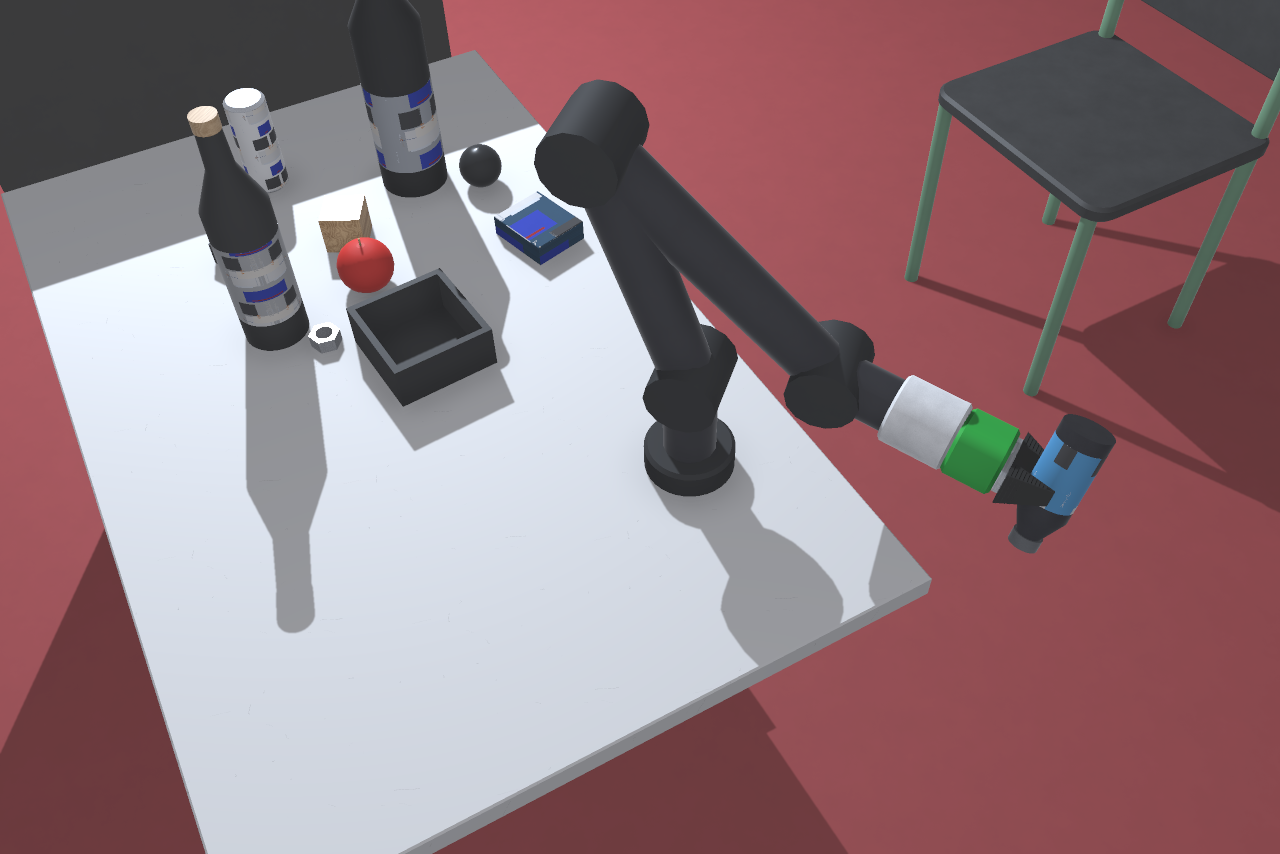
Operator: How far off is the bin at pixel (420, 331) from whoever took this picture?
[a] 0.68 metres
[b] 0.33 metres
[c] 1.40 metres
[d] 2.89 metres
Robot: [c] 1.40 metres
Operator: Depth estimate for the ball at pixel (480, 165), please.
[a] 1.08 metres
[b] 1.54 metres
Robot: [b] 1.54 metres
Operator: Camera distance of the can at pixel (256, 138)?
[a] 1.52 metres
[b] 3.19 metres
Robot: [a] 1.52 metres
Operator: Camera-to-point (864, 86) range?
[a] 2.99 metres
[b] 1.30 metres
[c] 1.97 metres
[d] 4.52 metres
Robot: [a] 2.99 metres
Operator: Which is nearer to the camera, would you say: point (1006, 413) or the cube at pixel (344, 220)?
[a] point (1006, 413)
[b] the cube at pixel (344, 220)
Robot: [b] the cube at pixel (344, 220)
